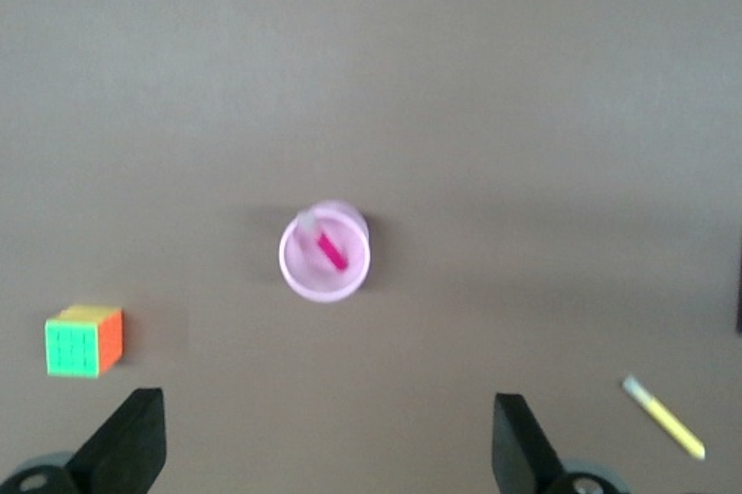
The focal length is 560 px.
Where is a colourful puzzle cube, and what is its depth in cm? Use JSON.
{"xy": [87, 333], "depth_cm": 61.9}
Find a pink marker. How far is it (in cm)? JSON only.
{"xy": [307, 221], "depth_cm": 56.1}
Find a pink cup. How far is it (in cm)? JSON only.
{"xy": [307, 268], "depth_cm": 61.6}
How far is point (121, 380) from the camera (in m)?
0.69
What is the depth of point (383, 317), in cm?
66.1
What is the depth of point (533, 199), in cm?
63.4
